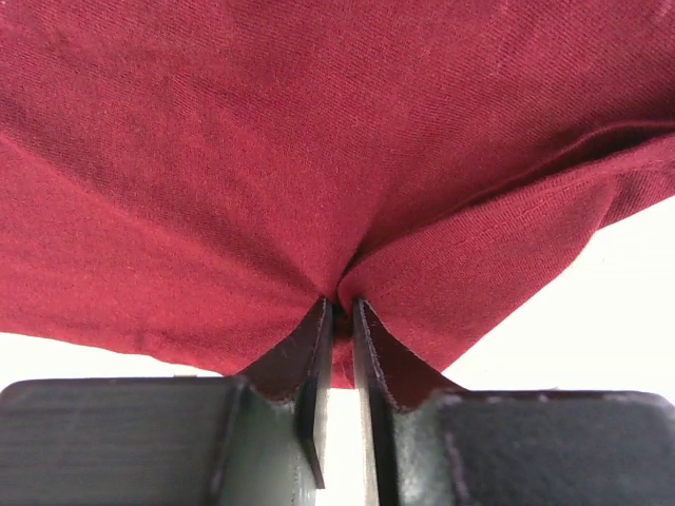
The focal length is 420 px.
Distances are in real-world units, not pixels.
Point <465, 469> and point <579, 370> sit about 178 mm from each other.
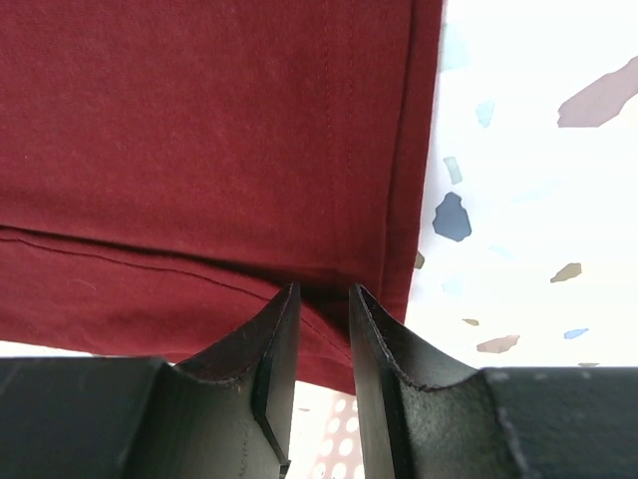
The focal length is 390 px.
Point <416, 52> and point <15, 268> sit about 214 mm from each other.
